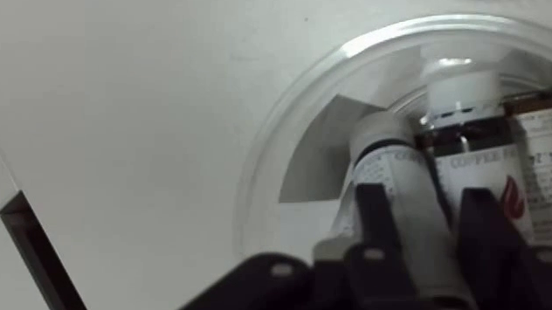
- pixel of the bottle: (x=417, y=217)
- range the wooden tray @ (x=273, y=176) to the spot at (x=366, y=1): No wooden tray visible.
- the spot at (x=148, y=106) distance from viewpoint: 28.9 centimetres.
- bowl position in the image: (x=352, y=48)
